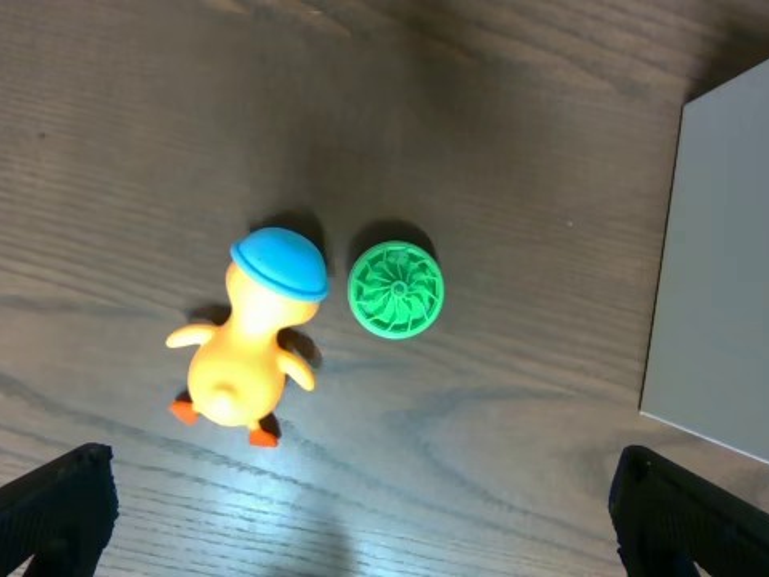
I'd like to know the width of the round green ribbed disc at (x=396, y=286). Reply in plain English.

Around 0.049 m, I'd say.

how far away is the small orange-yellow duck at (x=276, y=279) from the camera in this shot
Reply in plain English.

About 0.251 m.

